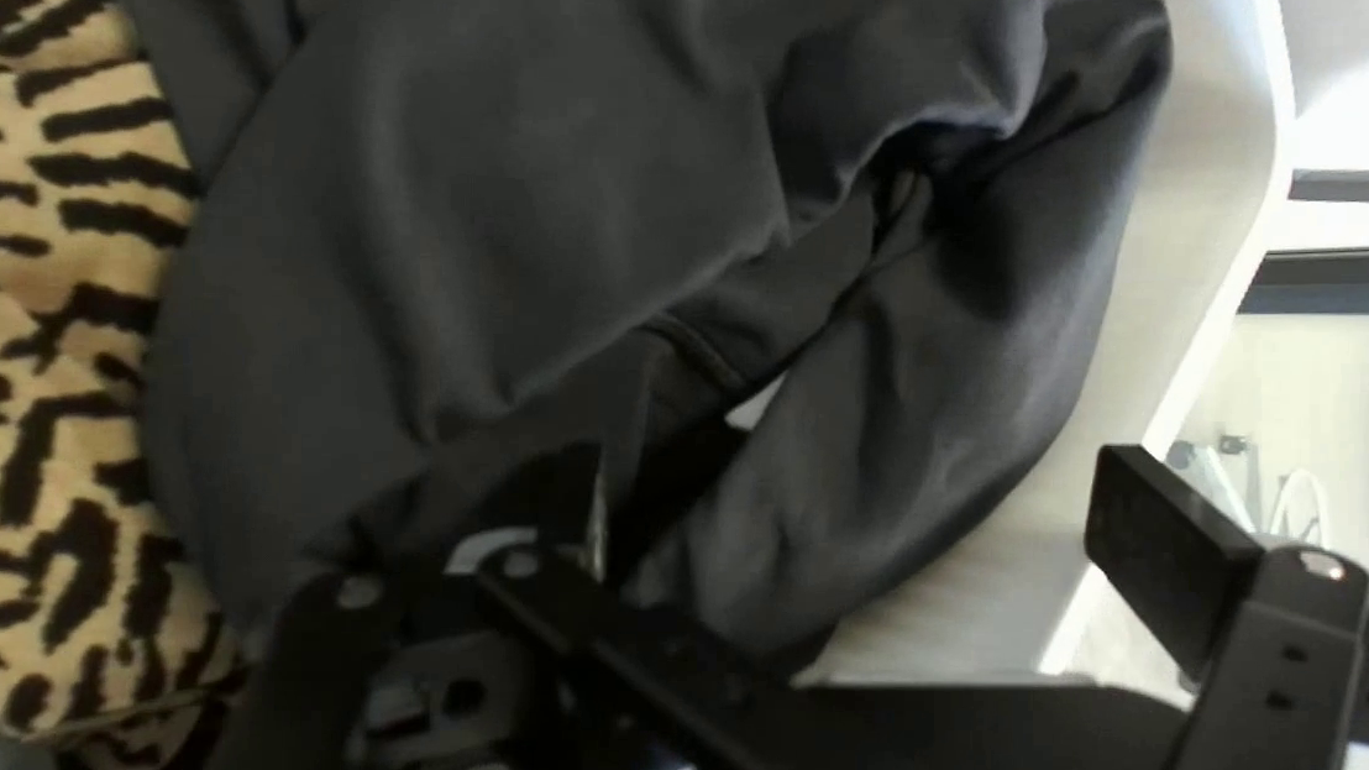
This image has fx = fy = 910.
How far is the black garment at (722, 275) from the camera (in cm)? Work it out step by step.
Real size ≈ 16.4 cm
Edges: (169, 275), (1110, 275)
Size in the image = 1110 − 169 = 941 px
Distance = focal length × real size / size in the image = 910 × 16.4 / 941 = 15.9 cm
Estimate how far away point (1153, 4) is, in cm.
18.5
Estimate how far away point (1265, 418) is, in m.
2.670
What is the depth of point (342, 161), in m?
0.136
